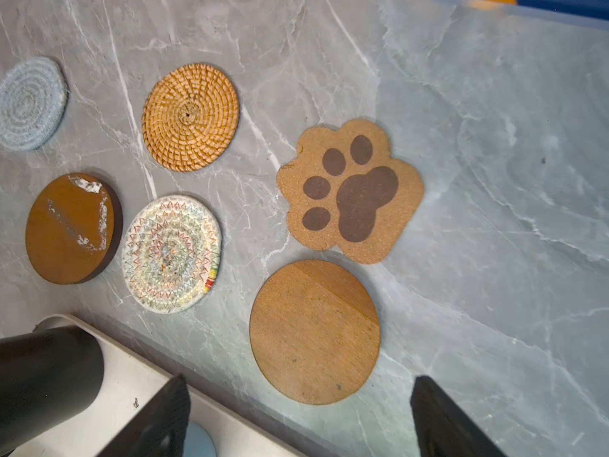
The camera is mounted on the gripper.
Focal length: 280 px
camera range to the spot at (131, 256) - 279mm
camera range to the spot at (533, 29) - 244mm
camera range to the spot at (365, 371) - 224mm
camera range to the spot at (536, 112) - 235mm
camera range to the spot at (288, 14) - 289mm
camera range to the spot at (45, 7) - 353mm
